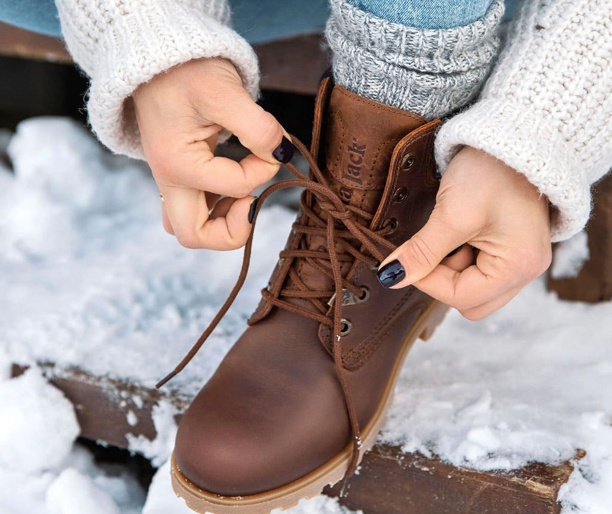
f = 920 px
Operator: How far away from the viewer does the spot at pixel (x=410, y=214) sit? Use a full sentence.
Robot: The camera sees the spot at pixel (x=410, y=214) at a depth of 61.0 cm.
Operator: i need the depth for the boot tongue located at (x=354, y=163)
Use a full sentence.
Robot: From the viewpoint of this photo, the boot tongue located at (x=354, y=163) is 58.2 cm away.
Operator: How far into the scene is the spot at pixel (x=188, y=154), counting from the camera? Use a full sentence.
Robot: Measured from the camera, the spot at pixel (x=188, y=154) is 53.9 cm away.
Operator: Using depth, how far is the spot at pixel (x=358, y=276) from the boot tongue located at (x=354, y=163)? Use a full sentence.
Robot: The distance separating the spot at pixel (x=358, y=276) and the boot tongue located at (x=354, y=163) is roughly 7.7 cm.
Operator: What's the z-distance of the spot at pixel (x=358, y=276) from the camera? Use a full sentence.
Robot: The estimated depth of the spot at pixel (x=358, y=276) from the camera is 61.0 cm.
